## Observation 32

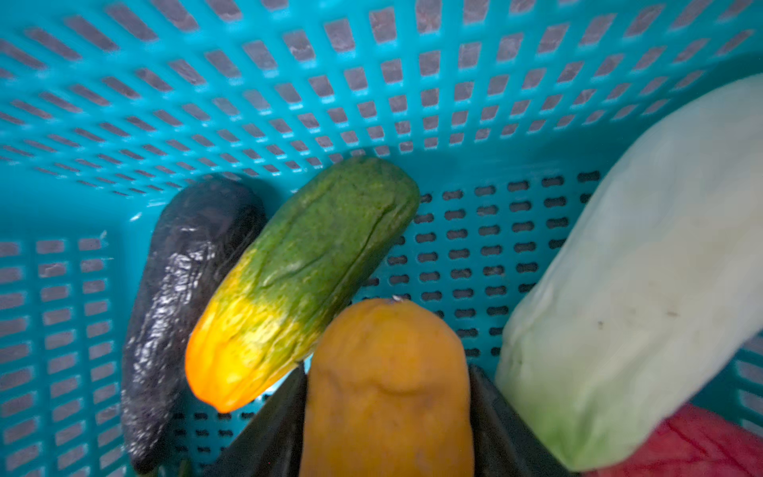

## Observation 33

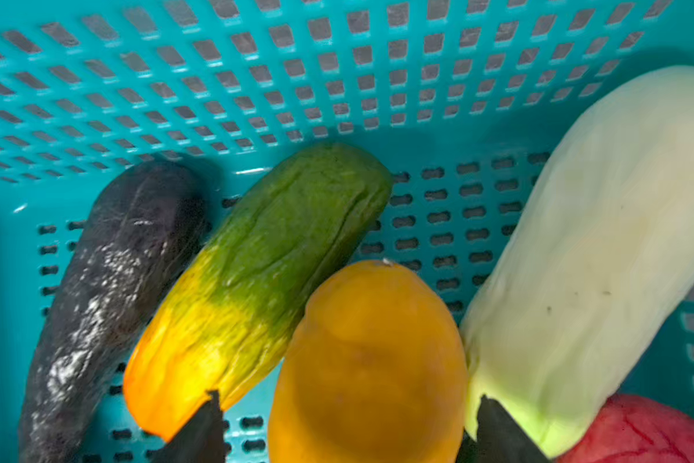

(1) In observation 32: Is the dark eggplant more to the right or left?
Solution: left
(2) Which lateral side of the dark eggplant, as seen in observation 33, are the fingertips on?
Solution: right
